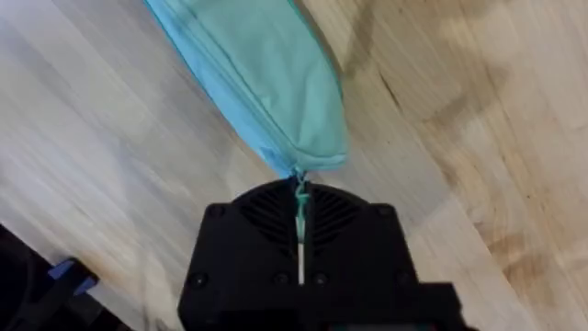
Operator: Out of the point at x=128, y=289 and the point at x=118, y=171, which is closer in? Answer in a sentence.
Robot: It's the point at x=118, y=171.
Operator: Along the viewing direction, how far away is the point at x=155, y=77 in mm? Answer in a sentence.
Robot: The depth is 280 mm.
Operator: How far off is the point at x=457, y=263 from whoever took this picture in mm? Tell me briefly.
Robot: Around 330 mm.
